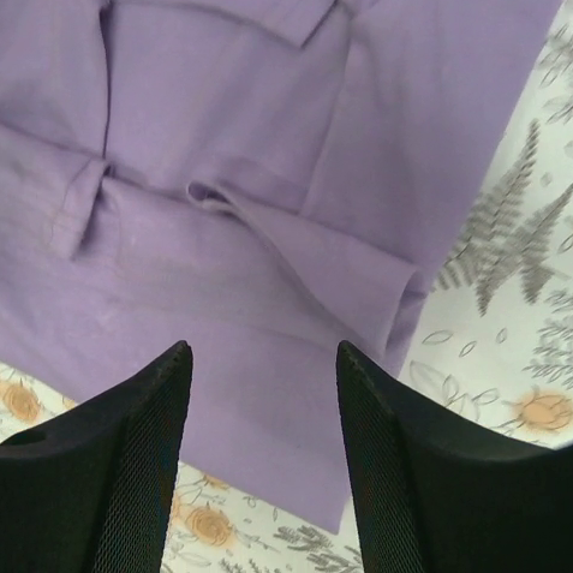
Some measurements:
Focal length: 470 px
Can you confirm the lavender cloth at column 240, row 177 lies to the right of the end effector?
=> no
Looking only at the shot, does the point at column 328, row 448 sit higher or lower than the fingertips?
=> lower
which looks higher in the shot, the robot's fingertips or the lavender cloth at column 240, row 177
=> the lavender cloth at column 240, row 177
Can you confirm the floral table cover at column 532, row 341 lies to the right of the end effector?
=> yes
